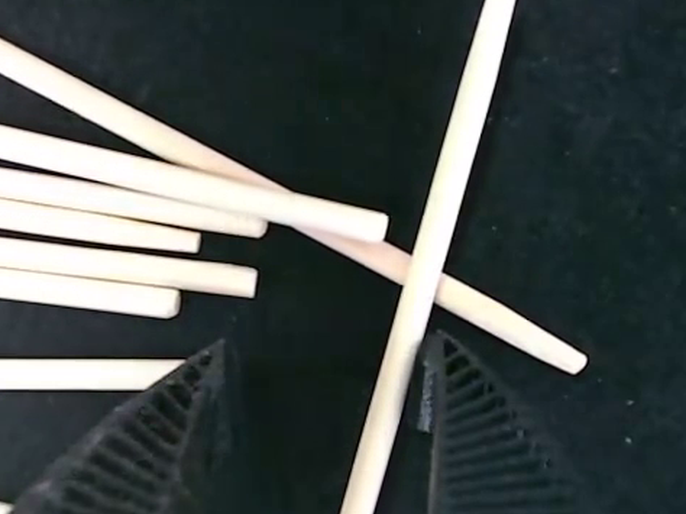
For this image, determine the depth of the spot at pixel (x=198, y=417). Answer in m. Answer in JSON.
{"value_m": 0.097}
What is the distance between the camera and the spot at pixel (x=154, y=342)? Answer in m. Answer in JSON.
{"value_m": 0.124}
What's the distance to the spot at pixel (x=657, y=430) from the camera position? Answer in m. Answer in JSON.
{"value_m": 0.132}
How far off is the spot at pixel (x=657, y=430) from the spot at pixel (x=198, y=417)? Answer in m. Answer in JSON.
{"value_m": 0.090}
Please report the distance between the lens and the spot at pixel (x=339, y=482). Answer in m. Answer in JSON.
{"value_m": 0.127}
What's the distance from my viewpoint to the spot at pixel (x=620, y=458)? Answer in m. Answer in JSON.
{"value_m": 0.132}
